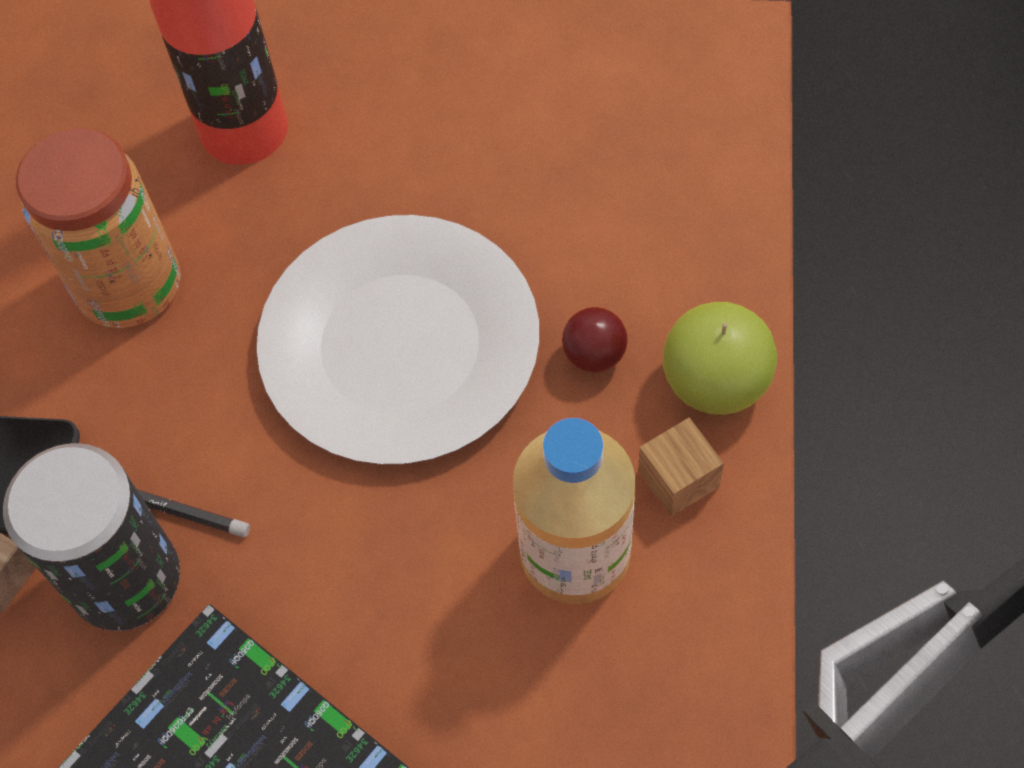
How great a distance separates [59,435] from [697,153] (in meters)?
0.446

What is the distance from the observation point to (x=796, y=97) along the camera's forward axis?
2.028 metres

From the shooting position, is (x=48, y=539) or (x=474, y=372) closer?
(x=48, y=539)

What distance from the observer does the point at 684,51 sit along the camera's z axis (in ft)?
3.537

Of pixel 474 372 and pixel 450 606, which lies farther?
pixel 474 372

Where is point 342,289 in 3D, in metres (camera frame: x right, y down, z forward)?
(-0.107, -0.060, 0.997)

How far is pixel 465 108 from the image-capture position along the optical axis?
106.4 centimetres

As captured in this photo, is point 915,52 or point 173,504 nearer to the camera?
point 173,504

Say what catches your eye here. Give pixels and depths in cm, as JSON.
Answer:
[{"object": "can", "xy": [92, 536], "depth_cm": 80.2}, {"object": "ball", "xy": [594, 339], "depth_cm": 93.7}]

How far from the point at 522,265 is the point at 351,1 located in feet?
0.825

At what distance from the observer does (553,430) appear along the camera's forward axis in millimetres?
789

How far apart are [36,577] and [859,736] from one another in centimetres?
52.6

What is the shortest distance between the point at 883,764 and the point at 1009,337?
21.28 inches

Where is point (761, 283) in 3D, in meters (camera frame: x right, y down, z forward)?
(0.157, -0.063, 0.992)

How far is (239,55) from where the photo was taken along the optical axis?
3.153 feet

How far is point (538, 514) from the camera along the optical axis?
2.659 ft

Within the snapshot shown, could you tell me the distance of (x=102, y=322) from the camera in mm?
988

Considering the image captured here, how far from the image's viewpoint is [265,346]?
3.185ft
